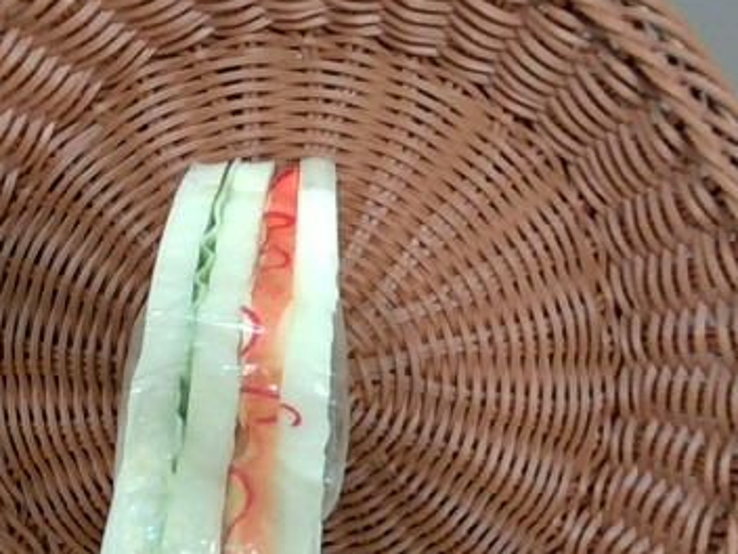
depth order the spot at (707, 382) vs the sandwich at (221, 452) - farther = spot at (707, 382)
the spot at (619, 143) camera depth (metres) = 0.25
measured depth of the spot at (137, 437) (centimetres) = 19
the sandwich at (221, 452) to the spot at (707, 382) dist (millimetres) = 152
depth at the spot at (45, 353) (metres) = 0.26
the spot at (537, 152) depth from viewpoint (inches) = 11
